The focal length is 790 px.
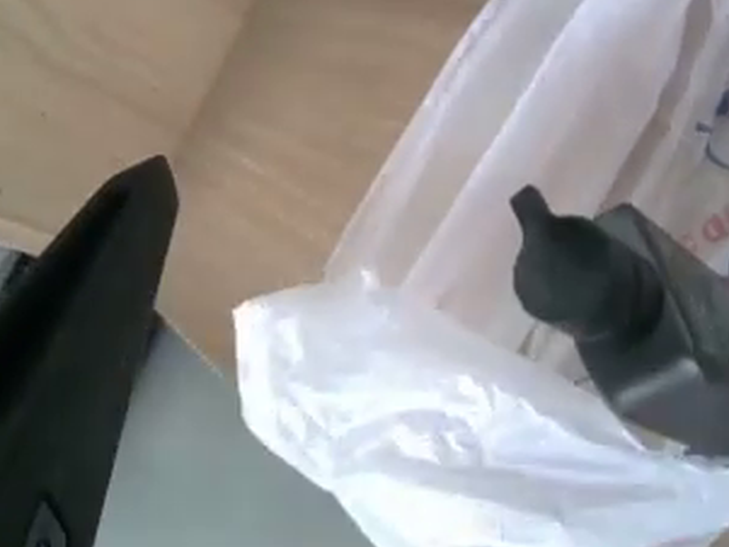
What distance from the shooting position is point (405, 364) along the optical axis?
0.828ft

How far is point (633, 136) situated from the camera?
339 mm

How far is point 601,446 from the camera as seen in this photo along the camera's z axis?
23.0cm

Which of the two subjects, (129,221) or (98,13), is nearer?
(129,221)

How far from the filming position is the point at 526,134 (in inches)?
12.69

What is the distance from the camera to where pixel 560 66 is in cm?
31.6

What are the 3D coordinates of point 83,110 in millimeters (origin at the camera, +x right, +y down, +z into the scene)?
(-212, -126, 608)

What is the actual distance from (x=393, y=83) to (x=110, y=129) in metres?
0.248

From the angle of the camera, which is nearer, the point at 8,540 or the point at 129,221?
the point at 8,540

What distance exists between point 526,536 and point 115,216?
0.632ft

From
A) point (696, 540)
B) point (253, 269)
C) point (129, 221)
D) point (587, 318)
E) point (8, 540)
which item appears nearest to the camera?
point (8, 540)

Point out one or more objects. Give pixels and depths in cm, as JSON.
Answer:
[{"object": "bag", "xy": [468, 490], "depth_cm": 25.3}, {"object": "dark bottle", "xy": [662, 332], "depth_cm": 22.4}]

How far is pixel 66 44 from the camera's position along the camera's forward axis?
58.0 centimetres

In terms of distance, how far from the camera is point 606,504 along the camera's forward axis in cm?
24.3

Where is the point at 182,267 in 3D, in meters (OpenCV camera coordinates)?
(-0.131, -0.006, 0.591)

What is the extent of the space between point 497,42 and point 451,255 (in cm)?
9.3

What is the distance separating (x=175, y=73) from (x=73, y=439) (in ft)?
1.917

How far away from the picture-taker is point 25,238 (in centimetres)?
62.6
